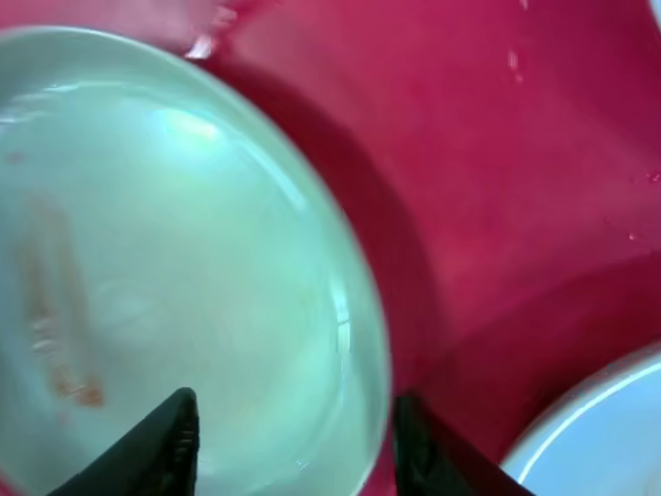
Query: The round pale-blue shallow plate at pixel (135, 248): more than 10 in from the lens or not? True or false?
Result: False
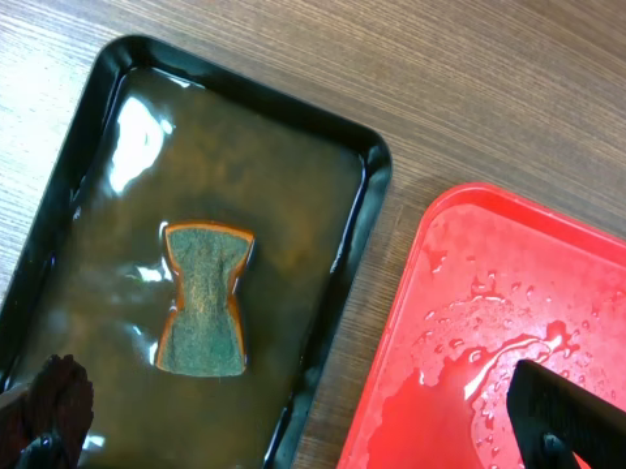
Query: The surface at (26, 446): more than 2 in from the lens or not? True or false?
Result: True
